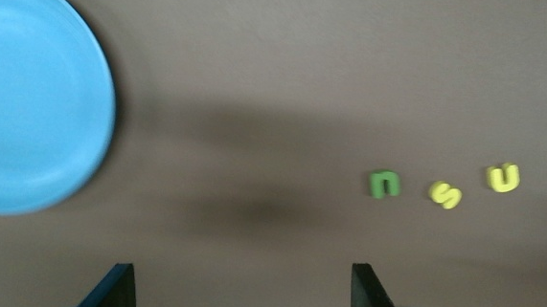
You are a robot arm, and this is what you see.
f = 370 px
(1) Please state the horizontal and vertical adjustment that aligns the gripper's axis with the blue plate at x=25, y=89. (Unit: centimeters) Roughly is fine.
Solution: left: 19 cm; up: 8 cm
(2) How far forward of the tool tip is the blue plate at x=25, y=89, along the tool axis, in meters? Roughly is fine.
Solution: ~0.15 m
